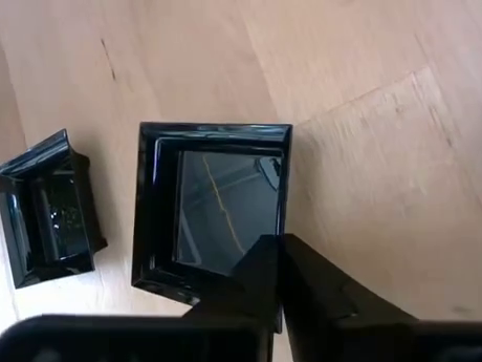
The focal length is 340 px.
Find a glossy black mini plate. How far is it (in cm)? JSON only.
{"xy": [56, 240], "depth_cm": 16.0}
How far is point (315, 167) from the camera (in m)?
0.109
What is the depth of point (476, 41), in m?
0.088
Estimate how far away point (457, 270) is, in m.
0.092
